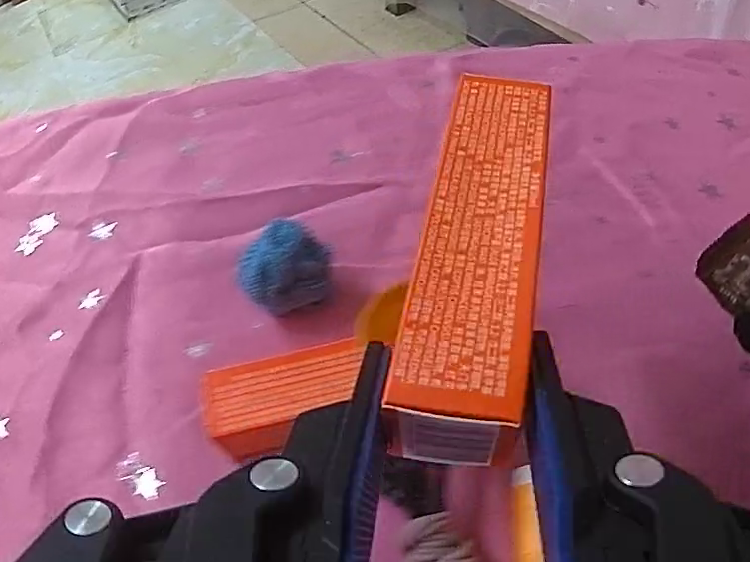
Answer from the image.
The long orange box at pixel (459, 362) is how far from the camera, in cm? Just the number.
10.4
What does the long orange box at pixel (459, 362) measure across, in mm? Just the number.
23
